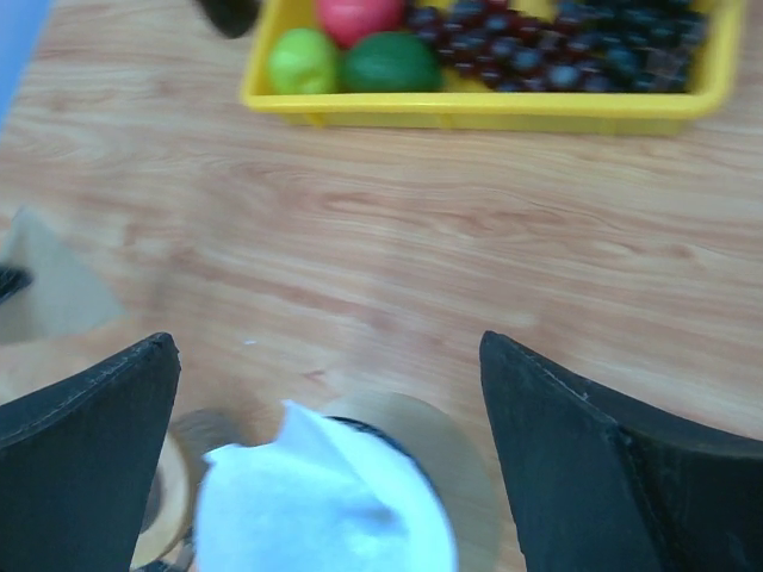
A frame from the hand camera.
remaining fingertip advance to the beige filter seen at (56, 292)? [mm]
161 millimetres
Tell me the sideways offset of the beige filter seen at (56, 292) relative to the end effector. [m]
0.204 metres to the left
